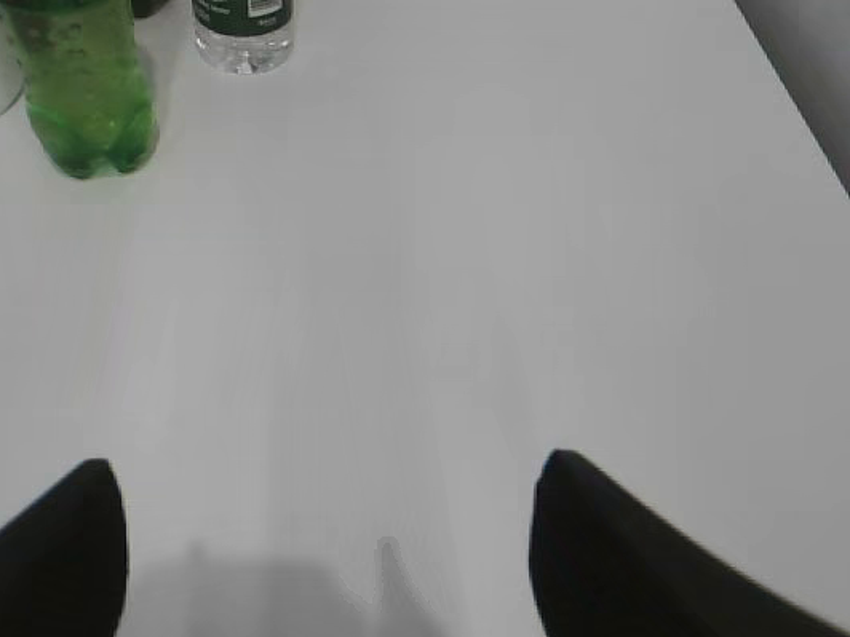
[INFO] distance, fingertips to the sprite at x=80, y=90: 0.292 metres
